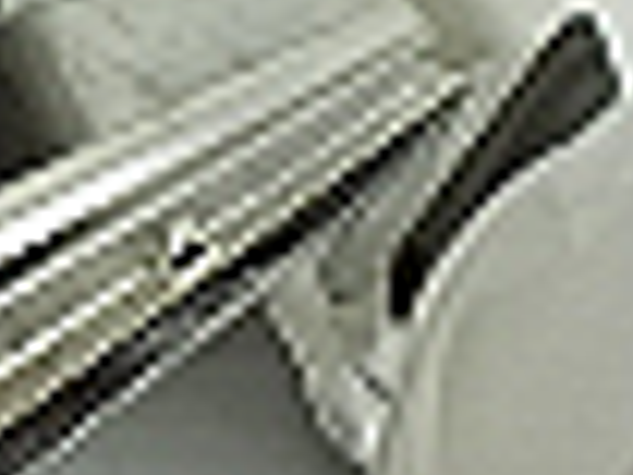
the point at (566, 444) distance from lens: 0.18 m
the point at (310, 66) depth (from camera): 0.49 m
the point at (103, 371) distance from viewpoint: 0.36 m
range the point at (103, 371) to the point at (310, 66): 0.19 m
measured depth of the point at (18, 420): 0.33 m
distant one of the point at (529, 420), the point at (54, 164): the point at (54, 164)
